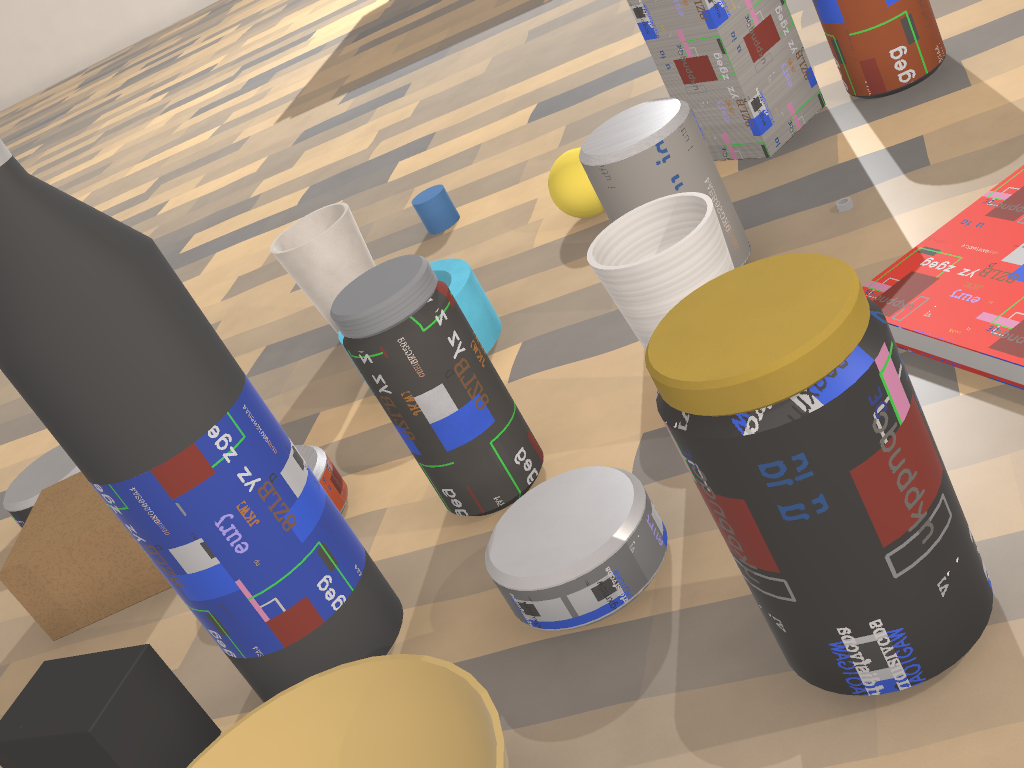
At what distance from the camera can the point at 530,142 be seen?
1.23 m

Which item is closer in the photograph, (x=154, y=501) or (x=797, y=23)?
(x=154, y=501)

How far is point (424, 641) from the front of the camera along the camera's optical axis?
2.131 feet

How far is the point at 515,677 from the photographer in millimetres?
594

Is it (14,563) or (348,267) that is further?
(348,267)

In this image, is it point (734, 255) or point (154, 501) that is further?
point (734, 255)

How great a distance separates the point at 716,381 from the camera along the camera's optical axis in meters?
0.42

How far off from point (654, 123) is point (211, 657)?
0.41 meters

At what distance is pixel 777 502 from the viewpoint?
1.435 ft

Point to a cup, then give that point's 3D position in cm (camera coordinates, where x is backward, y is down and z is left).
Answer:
(323,254), at (-97.0, -9.7, 14.2)

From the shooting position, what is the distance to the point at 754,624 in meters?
0.55

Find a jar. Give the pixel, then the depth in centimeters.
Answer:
(437,386), 67.3 centimeters

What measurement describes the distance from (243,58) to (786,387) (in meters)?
2.23

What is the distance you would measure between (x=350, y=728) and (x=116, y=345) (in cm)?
19.6

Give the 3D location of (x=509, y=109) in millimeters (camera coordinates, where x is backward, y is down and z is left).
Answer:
(-1349, -287, 3)

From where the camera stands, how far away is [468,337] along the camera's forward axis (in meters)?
0.68

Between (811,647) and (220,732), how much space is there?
0.33m

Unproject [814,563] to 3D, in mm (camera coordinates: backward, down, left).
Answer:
(-449, 62, -105)

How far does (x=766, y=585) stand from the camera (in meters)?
0.47
